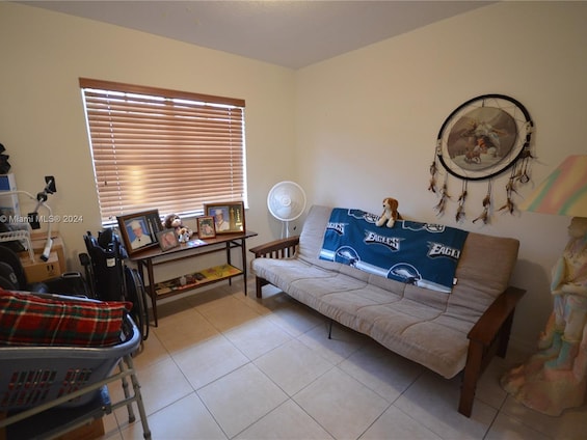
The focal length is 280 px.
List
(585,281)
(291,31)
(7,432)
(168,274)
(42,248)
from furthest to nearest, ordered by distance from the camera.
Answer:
(168,274) → (291,31) → (42,248) → (585,281) → (7,432)

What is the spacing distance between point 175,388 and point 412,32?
3.14m

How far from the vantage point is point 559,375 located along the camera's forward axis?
158cm

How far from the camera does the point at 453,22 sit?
6.83 ft

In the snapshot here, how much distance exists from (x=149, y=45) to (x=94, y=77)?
1.74 ft

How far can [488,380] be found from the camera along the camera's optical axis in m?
1.80

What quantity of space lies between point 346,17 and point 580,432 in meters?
2.86

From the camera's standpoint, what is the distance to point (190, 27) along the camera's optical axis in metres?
2.14

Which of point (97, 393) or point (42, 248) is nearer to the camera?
point (97, 393)

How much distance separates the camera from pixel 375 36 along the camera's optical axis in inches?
94.5

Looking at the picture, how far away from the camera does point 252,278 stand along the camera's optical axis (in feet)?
10.7

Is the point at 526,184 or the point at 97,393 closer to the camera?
the point at 97,393

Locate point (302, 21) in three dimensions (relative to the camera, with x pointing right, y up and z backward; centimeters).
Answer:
(7, 150, -209)

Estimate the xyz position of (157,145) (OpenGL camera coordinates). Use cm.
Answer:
(-123, 67, -244)

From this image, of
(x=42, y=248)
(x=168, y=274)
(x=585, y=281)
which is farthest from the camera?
(x=168, y=274)

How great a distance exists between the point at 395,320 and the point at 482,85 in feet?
5.79

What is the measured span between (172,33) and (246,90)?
0.84m

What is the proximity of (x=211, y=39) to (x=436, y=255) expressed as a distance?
2.58 metres

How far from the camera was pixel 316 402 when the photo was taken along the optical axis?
1.60 m

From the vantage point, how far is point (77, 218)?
2.12m

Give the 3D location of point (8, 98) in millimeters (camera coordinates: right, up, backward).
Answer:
(-1917, 820, -1776)

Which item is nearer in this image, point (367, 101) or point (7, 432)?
point (7, 432)

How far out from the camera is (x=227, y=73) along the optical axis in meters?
2.72
